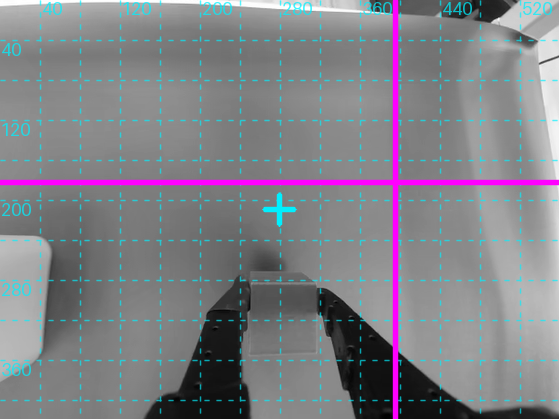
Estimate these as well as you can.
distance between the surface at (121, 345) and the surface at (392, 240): 0.159 metres
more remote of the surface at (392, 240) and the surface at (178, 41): the surface at (392, 240)
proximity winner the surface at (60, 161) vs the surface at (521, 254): the surface at (60, 161)
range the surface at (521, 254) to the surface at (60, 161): 0.291 metres
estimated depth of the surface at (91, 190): 0.195 metres
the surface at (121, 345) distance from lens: 0.187 metres
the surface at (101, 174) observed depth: 0.197 metres
